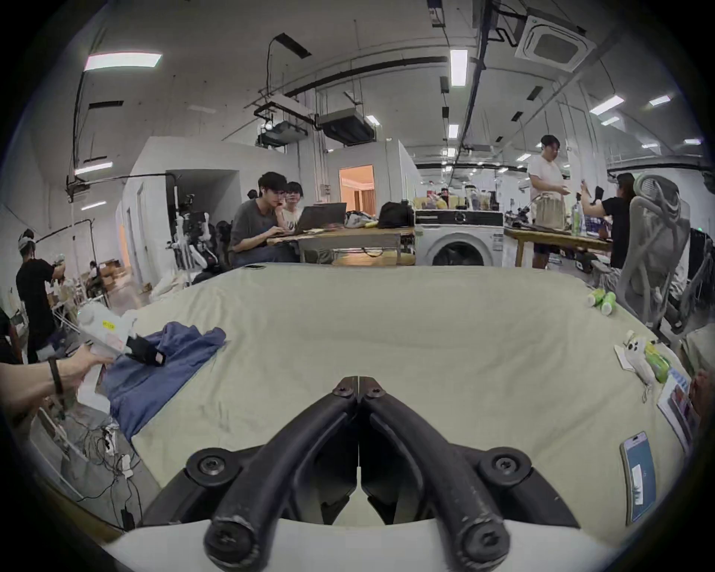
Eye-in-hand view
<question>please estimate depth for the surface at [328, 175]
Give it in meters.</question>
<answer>5.97m.</answer>
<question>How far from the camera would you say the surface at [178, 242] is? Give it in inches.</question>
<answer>91in.</answer>
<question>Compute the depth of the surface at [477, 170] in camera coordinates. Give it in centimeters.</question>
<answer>643cm.</answer>
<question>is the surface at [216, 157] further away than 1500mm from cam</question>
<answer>Yep.</answer>
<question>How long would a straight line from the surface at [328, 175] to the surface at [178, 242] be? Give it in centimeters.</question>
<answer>492cm.</answer>
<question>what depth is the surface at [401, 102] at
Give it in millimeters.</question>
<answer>5294mm.</answer>
